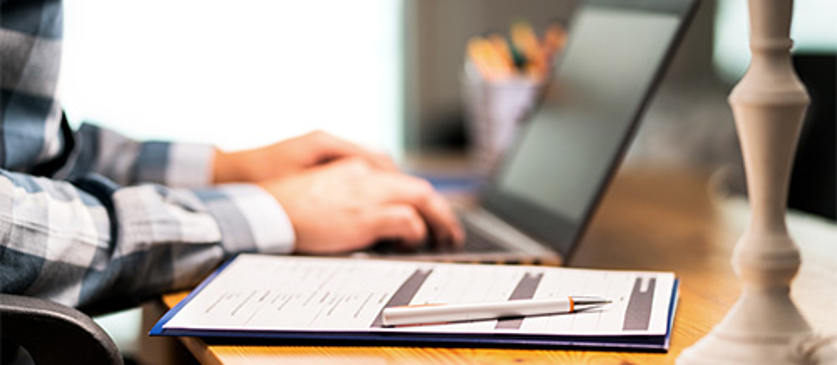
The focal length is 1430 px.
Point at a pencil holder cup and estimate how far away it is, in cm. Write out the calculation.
Location: (496, 116)
Edge pixels: (472, 168), (513, 77)
Size in pixels = sqrt((513 - 472)**2 + (168 - 77)**2) = 100 px
Physical size ~ 10.4 cm
Distance = focal length * physical size / size in pixels = 1430 * 10.4 / 100 = 148.7 cm
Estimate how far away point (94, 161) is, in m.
1.153
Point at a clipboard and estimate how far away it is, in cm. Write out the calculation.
Location: (360, 305)
Edge pixels: (169, 310), (672, 310)
Size in pixels = 672 - 169 = 503 px
Physical size ~ 29.9 cm
Distance = focal length * physical size / size in pixels = 1430 * 29.9 / 503 = 85.0 cm
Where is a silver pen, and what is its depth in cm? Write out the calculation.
Location: (486, 310)
Edge pixels: (382, 317), (610, 302)
Size in pixels = sqrt((610 - 382)**2 + (317 - 302)**2) = 228 px
Physical size ~ 13.0 cm
Distance = focal length * physical size / size in pixels = 1430 * 13.0 / 228 = 81.5 cm
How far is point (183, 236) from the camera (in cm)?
95.2
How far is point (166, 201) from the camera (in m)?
0.976
